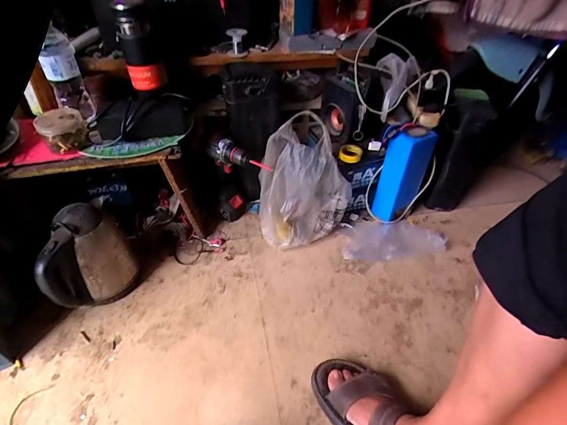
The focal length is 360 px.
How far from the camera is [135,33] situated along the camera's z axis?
29.55 inches

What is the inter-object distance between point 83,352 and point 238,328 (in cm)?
32.3

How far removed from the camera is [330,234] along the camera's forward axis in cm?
97.8

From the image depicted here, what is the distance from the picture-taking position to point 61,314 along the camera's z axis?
0.799m

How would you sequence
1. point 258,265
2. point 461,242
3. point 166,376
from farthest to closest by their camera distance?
point 461,242
point 258,265
point 166,376

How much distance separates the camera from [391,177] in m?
0.995

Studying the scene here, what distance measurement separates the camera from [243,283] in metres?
0.875

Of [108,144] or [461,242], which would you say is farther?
[461,242]

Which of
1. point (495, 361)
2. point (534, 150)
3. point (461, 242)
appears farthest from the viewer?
point (534, 150)

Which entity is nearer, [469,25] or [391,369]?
[391,369]

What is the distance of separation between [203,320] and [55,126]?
1.642 ft

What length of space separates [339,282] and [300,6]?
2.261 feet

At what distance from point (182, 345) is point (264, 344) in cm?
17.2

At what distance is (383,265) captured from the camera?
0.929 m

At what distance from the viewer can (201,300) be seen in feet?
2.731

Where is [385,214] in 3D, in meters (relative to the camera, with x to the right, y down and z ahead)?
(0.311, 0.007, 1.095)

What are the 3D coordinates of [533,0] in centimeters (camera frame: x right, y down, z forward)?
(61.6, -52.1, 88.1)

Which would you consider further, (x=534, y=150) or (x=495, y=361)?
(x=534, y=150)

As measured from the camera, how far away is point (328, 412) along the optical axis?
0.655 metres

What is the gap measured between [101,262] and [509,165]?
1.345 meters

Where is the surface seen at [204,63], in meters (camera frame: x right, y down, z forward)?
(-0.205, -0.387, 0.931)

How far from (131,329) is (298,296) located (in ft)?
1.241

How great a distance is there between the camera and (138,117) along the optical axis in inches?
29.54
